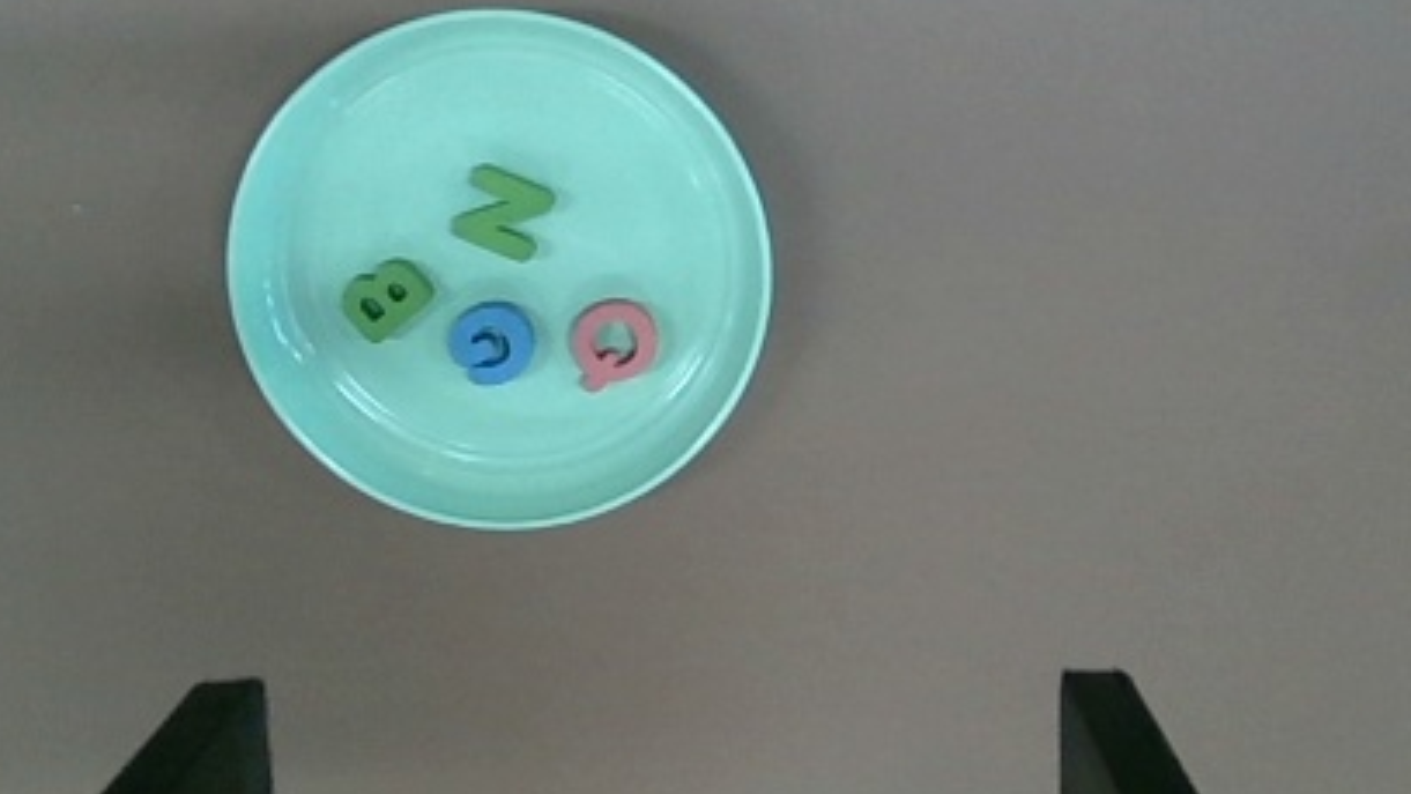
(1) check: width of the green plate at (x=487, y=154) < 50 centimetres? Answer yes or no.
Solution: Yes.
